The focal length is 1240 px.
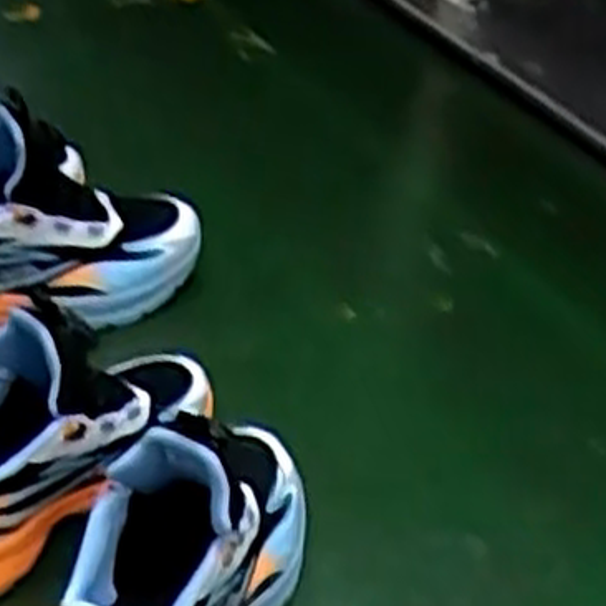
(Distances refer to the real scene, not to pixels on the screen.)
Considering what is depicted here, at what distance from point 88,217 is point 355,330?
21.1 cm

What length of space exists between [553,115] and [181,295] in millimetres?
449

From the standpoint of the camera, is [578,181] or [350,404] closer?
[350,404]

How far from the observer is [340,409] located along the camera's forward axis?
84.2 cm

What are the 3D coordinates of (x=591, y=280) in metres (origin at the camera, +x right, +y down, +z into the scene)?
(0.222, -0.017, 0.986)

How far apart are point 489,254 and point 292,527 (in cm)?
36.3

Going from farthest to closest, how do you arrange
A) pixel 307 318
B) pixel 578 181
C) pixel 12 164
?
pixel 578 181
pixel 307 318
pixel 12 164

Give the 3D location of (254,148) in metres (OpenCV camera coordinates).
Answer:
(-0.051, -0.160, 1.292)

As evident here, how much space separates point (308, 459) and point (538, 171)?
0.51 meters

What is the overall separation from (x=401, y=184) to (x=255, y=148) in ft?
0.52

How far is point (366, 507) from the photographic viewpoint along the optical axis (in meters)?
0.78

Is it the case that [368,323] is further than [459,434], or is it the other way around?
[368,323]

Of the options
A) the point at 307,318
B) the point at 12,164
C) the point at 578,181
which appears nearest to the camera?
the point at 12,164

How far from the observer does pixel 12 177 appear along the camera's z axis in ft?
2.61

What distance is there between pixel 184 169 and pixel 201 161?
0.03m

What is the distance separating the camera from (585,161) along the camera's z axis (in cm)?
114.0

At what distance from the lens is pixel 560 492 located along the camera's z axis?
79.6cm

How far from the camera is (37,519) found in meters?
0.65

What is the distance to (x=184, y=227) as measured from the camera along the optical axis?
90.4 centimetres

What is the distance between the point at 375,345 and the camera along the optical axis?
0.91 meters

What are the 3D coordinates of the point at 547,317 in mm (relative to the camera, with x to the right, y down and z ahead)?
(181, 11, 948)

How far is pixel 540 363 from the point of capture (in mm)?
899
